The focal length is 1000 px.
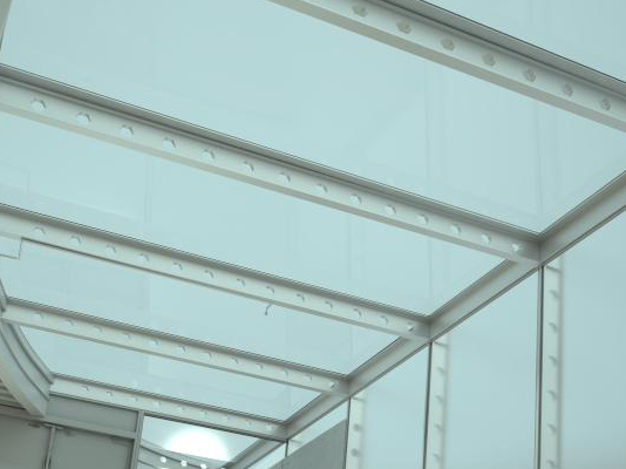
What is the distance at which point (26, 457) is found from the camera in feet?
36.4

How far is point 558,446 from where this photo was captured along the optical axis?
7.51 meters

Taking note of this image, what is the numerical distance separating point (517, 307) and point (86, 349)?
4.84 m

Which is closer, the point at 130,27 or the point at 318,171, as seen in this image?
the point at 130,27

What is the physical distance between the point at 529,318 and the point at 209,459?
5.07m

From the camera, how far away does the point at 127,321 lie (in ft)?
34.0

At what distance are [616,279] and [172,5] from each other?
364 cm

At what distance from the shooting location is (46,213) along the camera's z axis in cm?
863

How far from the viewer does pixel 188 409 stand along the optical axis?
12220 mm

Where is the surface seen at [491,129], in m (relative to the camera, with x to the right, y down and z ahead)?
(1.24, -0.68, 7.52)

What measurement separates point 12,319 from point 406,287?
3.86 meters

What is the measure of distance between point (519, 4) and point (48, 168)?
3672mm

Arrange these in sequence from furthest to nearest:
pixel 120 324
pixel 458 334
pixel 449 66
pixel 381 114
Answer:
pixel 120 324, pixel 458 334, pixel 381 114, pixel 449 66

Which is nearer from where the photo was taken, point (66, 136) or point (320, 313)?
point (66, 136)

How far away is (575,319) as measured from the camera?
7930 millimetres

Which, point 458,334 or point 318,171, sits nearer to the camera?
point 318,171

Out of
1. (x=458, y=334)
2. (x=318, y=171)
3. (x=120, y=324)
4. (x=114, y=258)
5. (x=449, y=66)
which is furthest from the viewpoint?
(x=120, y=324)

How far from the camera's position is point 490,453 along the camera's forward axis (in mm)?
8311

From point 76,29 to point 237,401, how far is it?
20.5ft

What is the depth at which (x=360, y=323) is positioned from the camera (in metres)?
9.69

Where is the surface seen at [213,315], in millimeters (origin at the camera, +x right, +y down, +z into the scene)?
(-990, 791, 10163)

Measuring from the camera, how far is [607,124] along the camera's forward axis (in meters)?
7.06

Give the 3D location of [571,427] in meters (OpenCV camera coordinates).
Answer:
(1.94, 1.40, 7.46)
